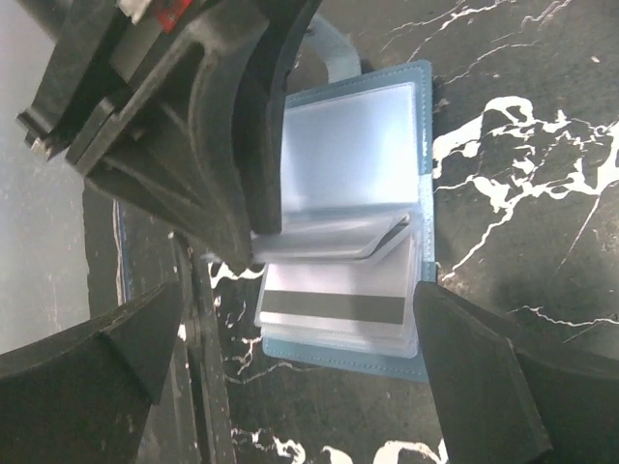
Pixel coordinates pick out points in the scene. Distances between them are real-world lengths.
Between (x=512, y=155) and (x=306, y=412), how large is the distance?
6.84 inches

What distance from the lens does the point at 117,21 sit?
105 mm

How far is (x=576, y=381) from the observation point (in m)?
0.061

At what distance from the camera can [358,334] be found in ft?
0.732

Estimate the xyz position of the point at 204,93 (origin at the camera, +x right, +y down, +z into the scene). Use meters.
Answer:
(-0.028, -0.037, 0.113)

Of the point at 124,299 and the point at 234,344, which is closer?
the point at 234,344

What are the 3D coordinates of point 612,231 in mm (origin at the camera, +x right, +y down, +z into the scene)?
(122, 0, 169)

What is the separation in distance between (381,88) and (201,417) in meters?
0.242

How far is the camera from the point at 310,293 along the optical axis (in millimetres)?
238

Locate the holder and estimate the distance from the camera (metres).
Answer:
(357, 357), 0.224 metres

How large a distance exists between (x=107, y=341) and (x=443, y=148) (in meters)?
0.176

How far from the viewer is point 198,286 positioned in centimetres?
30.3

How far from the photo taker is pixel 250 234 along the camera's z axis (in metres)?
0.182

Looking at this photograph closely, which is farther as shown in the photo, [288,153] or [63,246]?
[63,246]

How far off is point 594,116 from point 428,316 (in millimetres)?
120

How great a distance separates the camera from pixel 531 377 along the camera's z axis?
0.243 ft

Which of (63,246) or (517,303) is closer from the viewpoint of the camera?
(517,303)

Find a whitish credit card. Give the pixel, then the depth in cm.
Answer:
(338, 305), 23.0 cm

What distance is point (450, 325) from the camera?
0.371 ft
